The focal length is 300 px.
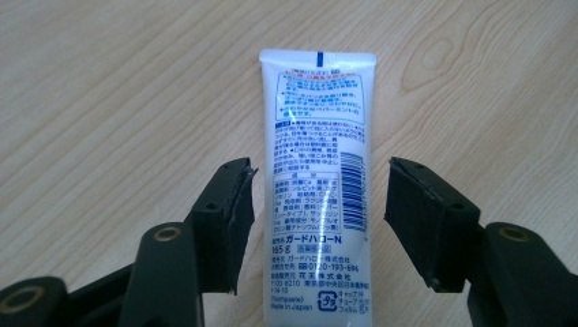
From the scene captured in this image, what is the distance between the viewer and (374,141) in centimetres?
15.1

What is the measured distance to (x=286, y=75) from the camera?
0.486 ft

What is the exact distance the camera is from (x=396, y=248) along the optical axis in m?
0.136

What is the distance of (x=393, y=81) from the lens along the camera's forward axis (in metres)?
0.161

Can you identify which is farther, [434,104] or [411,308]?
[434,104]

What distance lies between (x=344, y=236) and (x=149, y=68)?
138 millimetres

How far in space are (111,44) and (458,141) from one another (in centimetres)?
19.9

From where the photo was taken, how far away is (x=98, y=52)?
0.549ft

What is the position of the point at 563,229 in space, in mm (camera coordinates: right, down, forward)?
(130, 31, 138)

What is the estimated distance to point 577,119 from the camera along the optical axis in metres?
0.154

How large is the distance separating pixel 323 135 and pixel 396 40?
86mm

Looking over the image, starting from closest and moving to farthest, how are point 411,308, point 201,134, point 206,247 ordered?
1. point 206,247
2. point 411,308
3. point 201,134

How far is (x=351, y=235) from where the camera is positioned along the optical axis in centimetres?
10.7

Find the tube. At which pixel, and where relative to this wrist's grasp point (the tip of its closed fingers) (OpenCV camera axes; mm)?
(316, 198), offset (0, 7, 0)

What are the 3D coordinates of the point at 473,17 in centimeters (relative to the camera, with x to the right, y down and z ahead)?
(11.0, -8.6, 17.3)

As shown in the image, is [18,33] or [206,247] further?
[18,33]

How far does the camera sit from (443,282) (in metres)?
0.073

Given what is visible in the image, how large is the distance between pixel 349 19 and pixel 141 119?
0.130 metres
